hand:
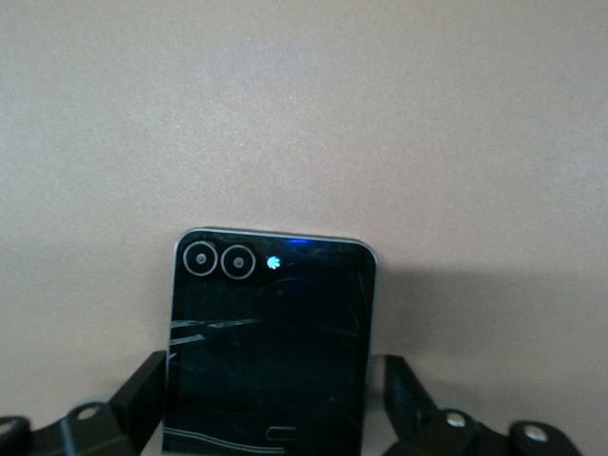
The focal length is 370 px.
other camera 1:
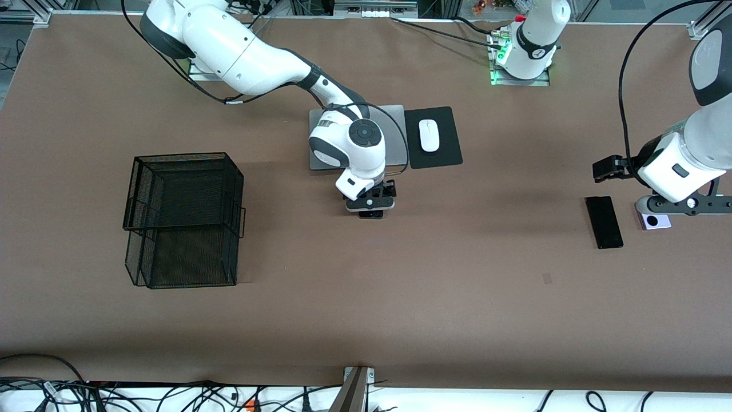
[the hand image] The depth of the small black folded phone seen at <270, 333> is 13cm.
